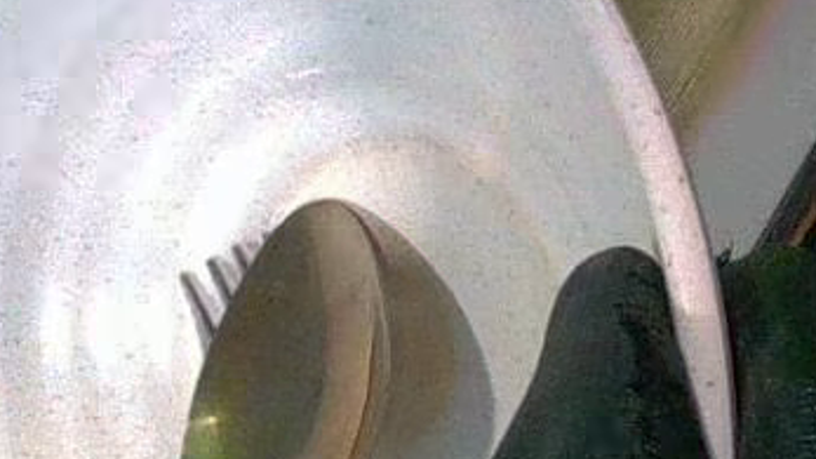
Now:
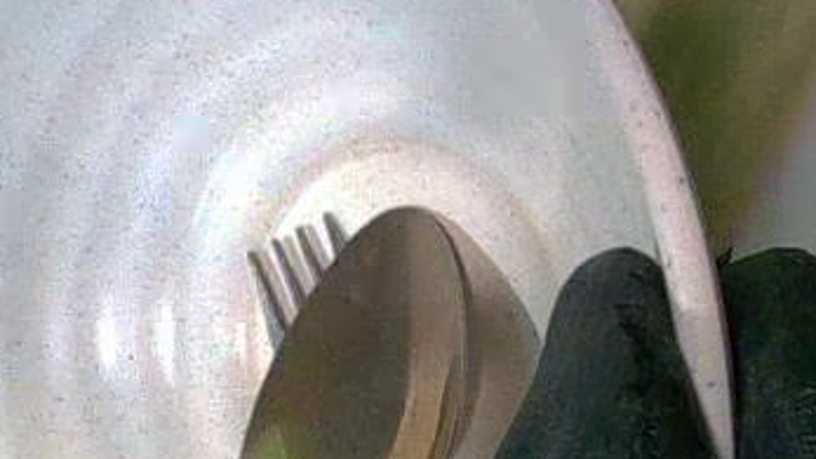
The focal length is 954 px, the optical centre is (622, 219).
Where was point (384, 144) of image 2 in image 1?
moved
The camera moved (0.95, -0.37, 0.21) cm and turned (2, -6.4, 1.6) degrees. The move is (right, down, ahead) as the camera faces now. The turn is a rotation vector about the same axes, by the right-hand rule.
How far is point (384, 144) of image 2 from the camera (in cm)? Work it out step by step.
Same point in image 1: it moved, so can't triangulate
Estimated depth ≈ 15.7 cm
